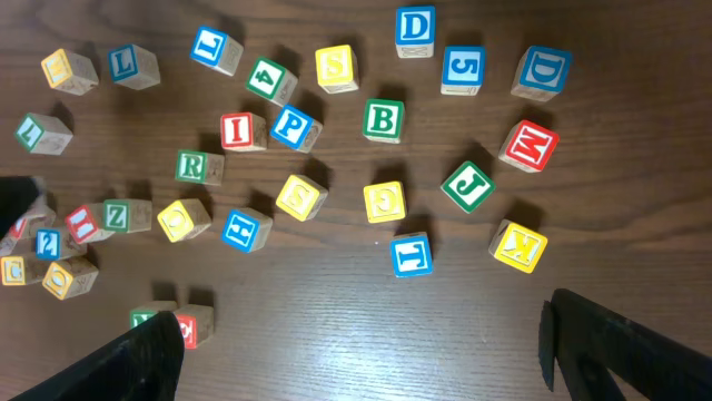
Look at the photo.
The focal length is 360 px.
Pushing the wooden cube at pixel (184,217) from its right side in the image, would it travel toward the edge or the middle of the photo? the edge
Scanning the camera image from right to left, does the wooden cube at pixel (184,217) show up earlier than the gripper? no
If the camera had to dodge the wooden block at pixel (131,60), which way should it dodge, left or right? right
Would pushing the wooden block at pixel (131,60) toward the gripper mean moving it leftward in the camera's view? no
